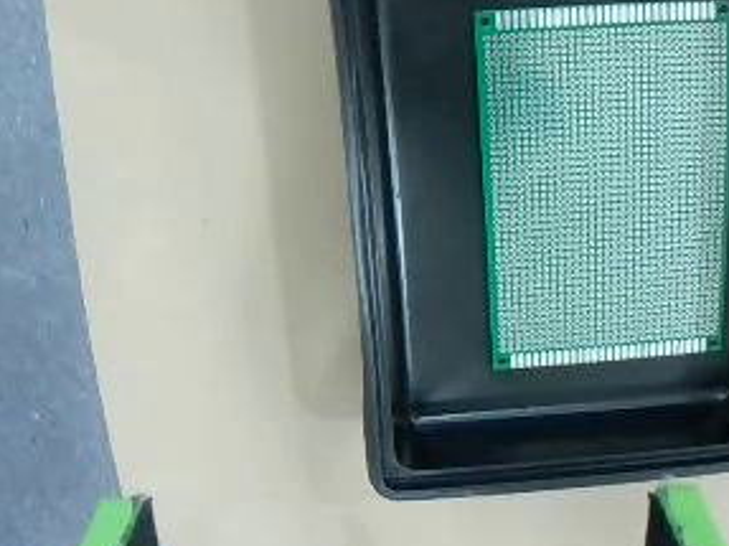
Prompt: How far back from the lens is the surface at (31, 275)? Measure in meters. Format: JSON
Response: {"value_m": 1.269}

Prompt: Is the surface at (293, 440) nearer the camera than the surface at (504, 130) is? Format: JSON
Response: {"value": false}

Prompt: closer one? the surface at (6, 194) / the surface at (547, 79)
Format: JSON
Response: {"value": "surface at (547, 79)"}

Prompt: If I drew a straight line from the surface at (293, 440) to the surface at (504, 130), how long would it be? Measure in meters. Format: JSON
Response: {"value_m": 0.133}

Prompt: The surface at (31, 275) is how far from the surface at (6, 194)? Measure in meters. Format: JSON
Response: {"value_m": 0.126}

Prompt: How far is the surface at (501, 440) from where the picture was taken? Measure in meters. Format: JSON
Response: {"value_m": 0.301}

